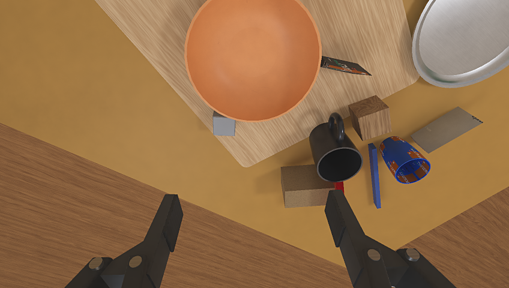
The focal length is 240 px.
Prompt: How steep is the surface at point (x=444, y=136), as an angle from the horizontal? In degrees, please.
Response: 90 deg

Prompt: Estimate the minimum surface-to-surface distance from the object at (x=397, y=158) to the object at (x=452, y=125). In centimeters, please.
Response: 0.9 cm

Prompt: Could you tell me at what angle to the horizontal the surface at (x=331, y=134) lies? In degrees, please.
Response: 86 deg

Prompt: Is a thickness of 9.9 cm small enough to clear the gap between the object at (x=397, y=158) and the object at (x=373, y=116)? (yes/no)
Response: no

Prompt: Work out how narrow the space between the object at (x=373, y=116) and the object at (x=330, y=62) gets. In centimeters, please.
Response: 5.1 cm

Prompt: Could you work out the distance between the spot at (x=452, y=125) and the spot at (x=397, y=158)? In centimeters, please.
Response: 10.7 cm

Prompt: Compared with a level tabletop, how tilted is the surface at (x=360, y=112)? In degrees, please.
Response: 90 deg

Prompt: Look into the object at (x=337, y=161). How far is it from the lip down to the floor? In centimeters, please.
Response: 7.3 cm

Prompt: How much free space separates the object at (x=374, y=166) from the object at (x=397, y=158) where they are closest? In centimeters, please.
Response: 0.8 cm

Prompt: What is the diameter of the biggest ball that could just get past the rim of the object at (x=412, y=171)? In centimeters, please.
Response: 5.3 cm

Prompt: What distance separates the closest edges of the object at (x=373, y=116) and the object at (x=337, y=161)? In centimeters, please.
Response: 1.5 cm

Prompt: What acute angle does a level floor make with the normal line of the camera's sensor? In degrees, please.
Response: 55 deg

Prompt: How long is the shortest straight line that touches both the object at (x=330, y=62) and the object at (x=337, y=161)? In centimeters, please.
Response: 6.1 cm

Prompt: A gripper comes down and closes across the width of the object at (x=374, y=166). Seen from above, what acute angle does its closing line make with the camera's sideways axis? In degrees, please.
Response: 17 deg

